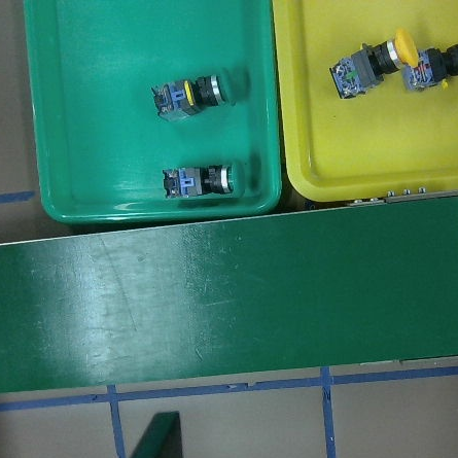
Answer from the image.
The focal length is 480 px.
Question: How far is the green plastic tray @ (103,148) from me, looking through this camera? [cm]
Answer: 51.8

